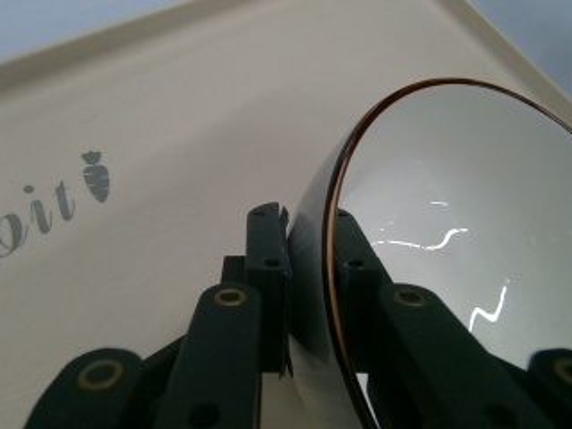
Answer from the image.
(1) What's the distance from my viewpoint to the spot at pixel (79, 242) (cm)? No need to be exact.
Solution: It's about 12cm away.
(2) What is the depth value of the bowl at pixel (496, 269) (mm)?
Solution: Somewhere near 143mm.
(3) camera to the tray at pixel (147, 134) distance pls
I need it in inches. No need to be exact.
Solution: I'd estimate 6in.
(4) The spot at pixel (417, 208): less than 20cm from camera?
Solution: Yes
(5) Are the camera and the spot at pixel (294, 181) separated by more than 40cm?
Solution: No
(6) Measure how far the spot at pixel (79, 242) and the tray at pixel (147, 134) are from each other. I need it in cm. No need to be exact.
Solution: Around 5cm.
